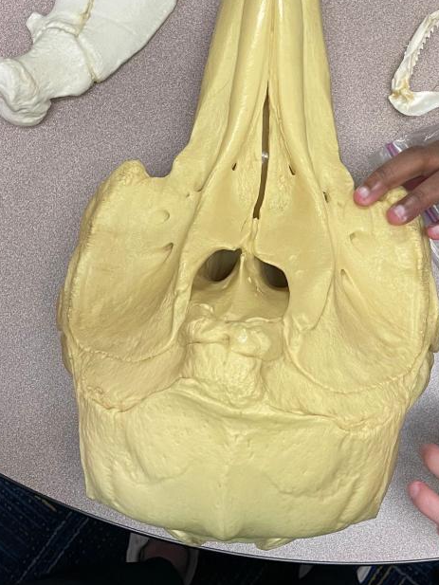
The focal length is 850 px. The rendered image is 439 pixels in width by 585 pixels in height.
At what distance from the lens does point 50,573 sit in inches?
48.7

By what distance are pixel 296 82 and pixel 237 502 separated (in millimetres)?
370

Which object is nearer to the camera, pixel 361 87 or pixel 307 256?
pixel 307 256

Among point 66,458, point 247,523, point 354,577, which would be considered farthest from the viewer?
point 354,577

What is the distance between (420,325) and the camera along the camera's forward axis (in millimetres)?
763

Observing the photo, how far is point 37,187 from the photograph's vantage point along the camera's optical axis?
0.87 metres

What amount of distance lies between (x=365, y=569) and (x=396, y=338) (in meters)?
0.75

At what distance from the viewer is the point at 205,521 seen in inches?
28.0

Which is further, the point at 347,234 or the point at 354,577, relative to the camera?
the point at 354,577

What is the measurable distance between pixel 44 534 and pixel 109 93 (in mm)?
829

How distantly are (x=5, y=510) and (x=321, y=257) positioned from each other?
0.91 metres

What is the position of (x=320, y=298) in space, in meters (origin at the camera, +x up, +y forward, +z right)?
(0.00, 0.72, 0.09)

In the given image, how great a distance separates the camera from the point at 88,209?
0.82 meters

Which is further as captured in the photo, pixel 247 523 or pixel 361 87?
pixel 361 87

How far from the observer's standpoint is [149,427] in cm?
70

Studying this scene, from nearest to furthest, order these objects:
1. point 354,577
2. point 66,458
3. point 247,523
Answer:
point 247,523, point 66,458, point 354,577

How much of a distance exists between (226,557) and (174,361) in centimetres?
78

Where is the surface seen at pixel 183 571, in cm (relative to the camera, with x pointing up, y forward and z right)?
(-42, 137, -5)

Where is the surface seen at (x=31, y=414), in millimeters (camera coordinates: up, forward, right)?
(-116, 854, -180)

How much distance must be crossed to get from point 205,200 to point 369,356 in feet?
0.66

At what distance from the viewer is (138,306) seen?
2.59ft

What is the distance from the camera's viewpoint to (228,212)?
2.51ft

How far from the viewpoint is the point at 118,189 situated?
0.80 metres
